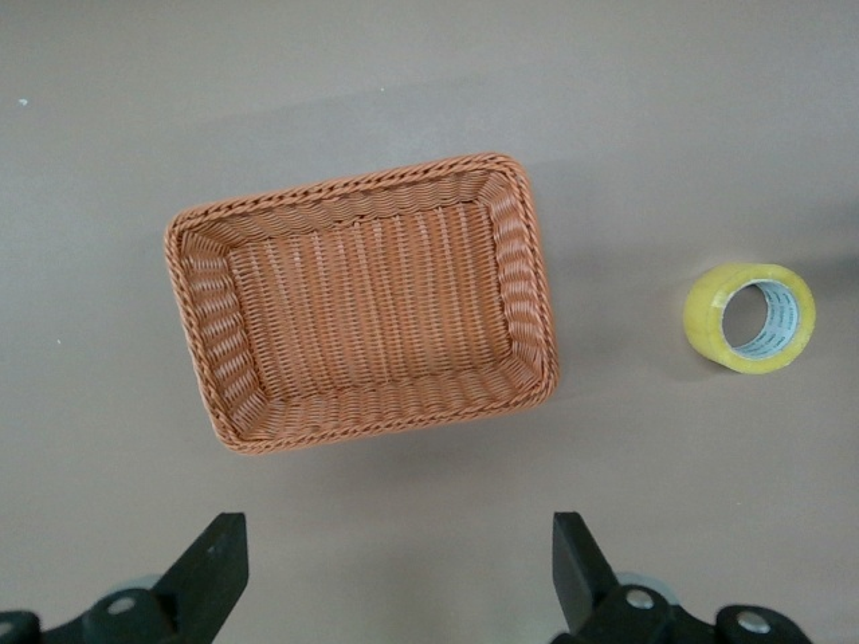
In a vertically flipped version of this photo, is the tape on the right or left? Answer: right
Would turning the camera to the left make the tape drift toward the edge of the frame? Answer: yes
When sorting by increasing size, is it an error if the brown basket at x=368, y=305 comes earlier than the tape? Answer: yes
